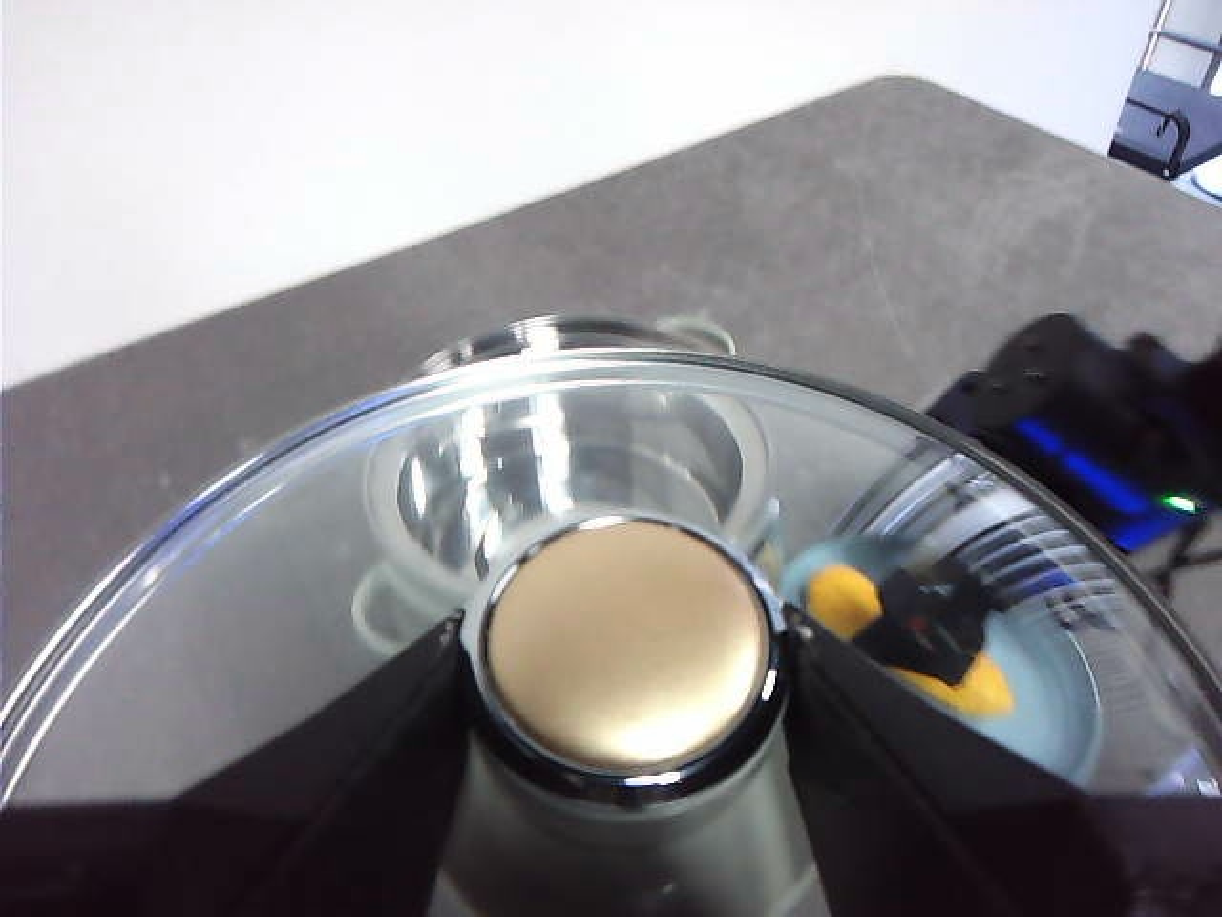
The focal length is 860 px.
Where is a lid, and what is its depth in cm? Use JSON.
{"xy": [842, 533], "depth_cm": 20.2}
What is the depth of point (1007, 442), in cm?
35.2
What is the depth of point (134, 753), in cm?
15.6
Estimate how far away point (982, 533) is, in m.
0.185
